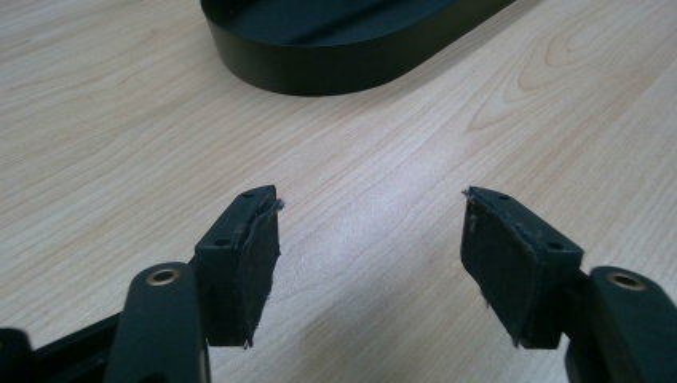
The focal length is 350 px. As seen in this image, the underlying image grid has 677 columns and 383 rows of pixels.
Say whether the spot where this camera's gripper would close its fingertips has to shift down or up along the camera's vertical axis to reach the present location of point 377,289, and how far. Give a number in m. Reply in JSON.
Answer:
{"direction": "down", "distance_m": 0.029}

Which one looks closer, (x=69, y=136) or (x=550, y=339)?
(x=550, y=339)

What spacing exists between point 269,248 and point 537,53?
20.9 cm

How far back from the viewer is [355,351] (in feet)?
0.386

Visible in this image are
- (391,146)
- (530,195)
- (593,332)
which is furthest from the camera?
(391,146)

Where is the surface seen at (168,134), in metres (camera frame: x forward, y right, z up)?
(0.186, -0.092, 0.031)

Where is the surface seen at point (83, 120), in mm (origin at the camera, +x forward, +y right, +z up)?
(198, -147, 41)

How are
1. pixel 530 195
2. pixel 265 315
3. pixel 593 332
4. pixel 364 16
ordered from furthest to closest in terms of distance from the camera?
pixel 364 16 → pixel 530 195 → pixel 265 315 → pixel 593 332

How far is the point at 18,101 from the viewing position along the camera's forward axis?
21.2 centimetres

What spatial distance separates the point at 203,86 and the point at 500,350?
0.202 meters

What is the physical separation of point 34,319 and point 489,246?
163mm

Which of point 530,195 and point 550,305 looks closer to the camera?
point 550,305

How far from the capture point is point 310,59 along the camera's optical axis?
0.178 m

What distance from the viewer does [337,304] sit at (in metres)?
0.128

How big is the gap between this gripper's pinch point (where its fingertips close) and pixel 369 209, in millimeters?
38

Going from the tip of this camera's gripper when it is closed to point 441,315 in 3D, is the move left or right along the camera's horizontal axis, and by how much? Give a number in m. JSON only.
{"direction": "right", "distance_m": 0.027}

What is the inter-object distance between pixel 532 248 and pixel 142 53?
0.864ft

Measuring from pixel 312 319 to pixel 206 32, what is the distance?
0.717 ft

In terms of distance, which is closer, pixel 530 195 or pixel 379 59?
pixel 530 195

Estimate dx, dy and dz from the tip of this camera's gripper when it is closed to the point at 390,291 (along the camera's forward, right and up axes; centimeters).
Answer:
(1.6, 1.0, -3.0)

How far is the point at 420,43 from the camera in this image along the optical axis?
0.196 meters

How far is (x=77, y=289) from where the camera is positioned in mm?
136

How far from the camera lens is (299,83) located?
0.191m

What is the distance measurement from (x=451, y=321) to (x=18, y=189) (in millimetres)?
208

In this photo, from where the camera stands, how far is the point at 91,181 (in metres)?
0.170

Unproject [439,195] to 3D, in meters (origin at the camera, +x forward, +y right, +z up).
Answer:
(0.153, 0.045, -0.002)

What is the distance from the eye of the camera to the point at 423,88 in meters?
0.197
